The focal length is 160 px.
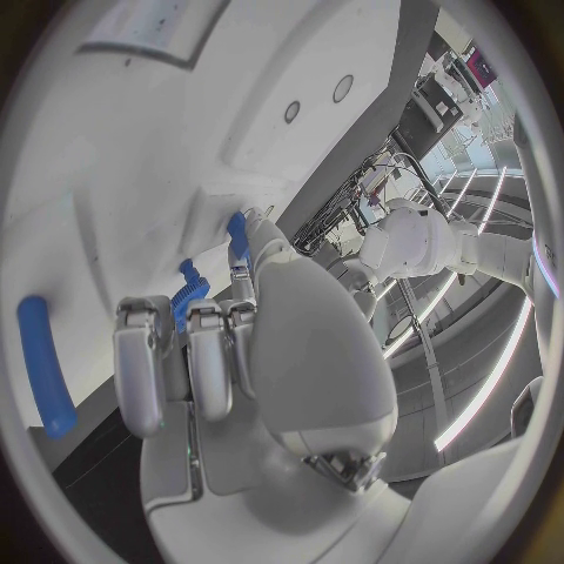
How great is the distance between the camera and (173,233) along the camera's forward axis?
0.299 ft

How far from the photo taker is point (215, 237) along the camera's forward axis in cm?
12.9

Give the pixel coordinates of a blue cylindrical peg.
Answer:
(46, 364)

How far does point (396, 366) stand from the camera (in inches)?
104.47

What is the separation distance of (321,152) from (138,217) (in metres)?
0.177

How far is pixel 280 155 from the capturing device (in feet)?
0.361

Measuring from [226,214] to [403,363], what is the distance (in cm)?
395.3

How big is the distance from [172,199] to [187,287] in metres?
0.109

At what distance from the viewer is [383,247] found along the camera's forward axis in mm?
187

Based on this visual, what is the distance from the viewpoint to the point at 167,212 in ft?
0.246

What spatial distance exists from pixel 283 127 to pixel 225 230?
8.4cm

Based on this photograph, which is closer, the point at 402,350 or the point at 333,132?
the point at 333,132

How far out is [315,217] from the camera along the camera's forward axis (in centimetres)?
57.9

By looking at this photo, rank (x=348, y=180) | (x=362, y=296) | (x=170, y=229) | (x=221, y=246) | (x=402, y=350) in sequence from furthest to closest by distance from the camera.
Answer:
(x=402, y=350)
(x=348, y=180)
(x=362, y=296)
(x=221, y=246)
(x=170, y=229)

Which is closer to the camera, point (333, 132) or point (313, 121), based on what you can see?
point (313, 121)

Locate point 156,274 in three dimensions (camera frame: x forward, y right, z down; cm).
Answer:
(10.5, -9.5, -0.5)

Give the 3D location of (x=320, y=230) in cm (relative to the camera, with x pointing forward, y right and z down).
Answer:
(67.6, 19.3, -18.2)

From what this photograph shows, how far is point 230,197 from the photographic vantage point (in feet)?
0.350
